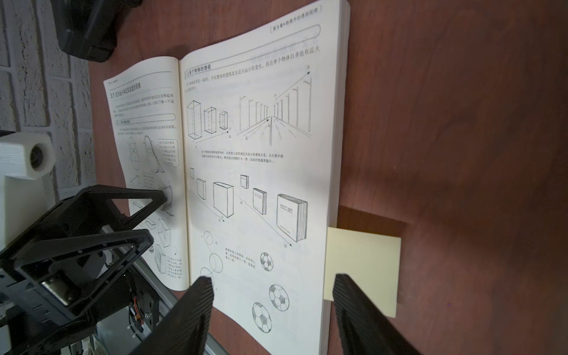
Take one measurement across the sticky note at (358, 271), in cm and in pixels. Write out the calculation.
Real span ~ 4.7 cm
Edges: (325, 269), (398, 275)
Apparent span = sqrt((398 - 325)**2 + (275 - 269)**2) = 73 px
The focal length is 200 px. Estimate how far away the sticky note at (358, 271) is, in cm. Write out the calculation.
Depth = focal length * real span / apparent span = 200 * 4.7 / 73 = 12.9 cm
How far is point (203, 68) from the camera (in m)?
0.206
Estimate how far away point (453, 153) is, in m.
0.112
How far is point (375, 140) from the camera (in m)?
0.134
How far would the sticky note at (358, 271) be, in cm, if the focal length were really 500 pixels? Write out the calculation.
Depth = focal length * real span / apparent span = 500 * 4.7 / 73 = 32.2 cm
